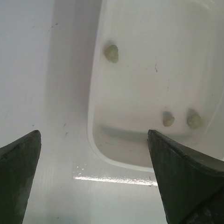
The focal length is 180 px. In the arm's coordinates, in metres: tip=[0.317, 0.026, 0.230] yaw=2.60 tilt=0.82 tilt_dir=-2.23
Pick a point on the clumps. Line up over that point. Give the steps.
Clumps: pixel (111, 52)
Spot straight below the gripper: (81, 114)
Offset right in the image ≈ 0.055 m
Offset up in the image ≈ 0.117 m
Image right, in the arm's axes = (cos(yaw), sin(yaw)) = (cos(2.60), sin(2.60)) = (-0.857, 0.516)
Image up, in the arm's axes = (-sin(yaw), cos(yaw)) = (-0.516, -0.857)
Move = offset right × image right + offset up × image up = 0.055 × (-0.857, 0.516) + 0.117 × (-0.516, -0.857) = (-0.108, -0.072) m
New position = tip + move = (0.317, 0.026) + (-0.108, -0.072) = (0.209, -0.046) m
Length of the move = √((-0.108)² + (-0.072)²) = 0.130 m
Lined up before moving (within 0.02 m)? 0.130 ≥ 0.02, so no
